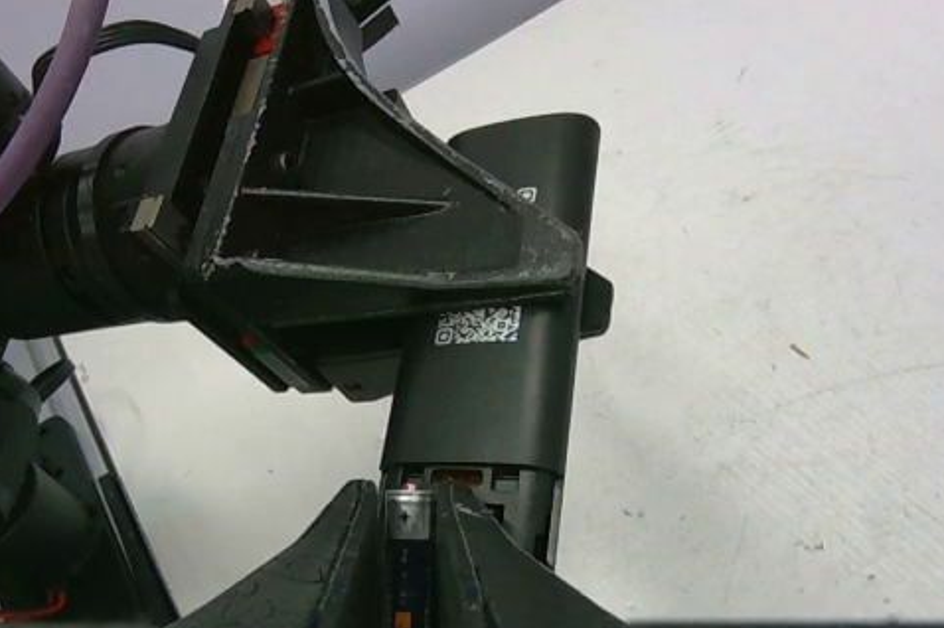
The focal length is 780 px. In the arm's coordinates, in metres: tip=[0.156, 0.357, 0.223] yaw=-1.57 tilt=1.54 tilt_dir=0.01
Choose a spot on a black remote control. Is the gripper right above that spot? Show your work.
Black remote control: at (488, 368)
Going straight down, the gripper lands at: (405, 502)
Offset right in the picture ≈ 0.018 m
Offset up in the picture ≈ 0.026 m
Picture right, in the arm's axes = (cos(yaw), sin(yaw)) = (cos(-1.57), sin(-1.57)) = (0.001, -1.000)
Picture up, in the arm's axes = (-sin(yaw), cos(yaw)) = (1.000, 0.001)
Move = offset right · picture right + offset up · picture up = 0.018 · (0.001, -1.000) + 0.026 · (1.000, 0.001) = (0.026, -0.018) m
New position = tip + move = (0.156, 0.357) + (0.026, -0.018) = (0.182, 0.339) m
Length of the move = √(0.026² + (-0.018)²) = 0.032 m
Lined up (within 0.02 m)? 0.032 ≥ 0.02, so no
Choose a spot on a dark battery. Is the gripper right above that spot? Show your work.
Dark battery: at (405, 605)
Going straight down, the gripper lands at: (405, 502)
Offset right in the picture ≈ -0.001 m
Offset up in the picture ≈ -0.019 m
Picture right, in the arm's axes = (cos(yaw), sin(yaw)) = (cos(-1.57), sin(-1.57)) = (0.001, -1.000)
Picture up, in the arm's axes = (-sin(yaw), cos(yaw)) = (1.000, 0.001)
Move = offset right · picture right + offset up · picture up = -0.001 · (0.001, -1.000) + (-0.019) · (1.000, 0.001) = (-0.019, 0.001) m
New position = tip + move = (0.156, 0.357) + (-0.019, 0.001) = (0.137, 0.358) m
Length of the move = √((-0.019)² + 0.001²) = 0.019 m
Lined up (within 0.02 m)? 0.019 < 0.02, so yes
